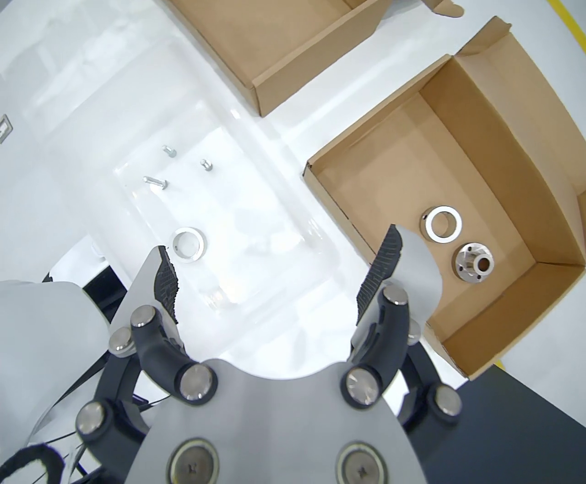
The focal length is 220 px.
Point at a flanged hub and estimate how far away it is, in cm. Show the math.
Pixel: (473, 263)
Endpoints: (453, 263), (494, 263)
Size in the image = 494 - 453 = 41 px
True size: about 5.1 cm
Distance from the camera = focal length * true size / size in the image = 220 * 5.1 / 41 = 27.4 cm
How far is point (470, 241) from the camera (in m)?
0.30
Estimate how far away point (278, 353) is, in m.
0.32
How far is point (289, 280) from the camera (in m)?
0.31
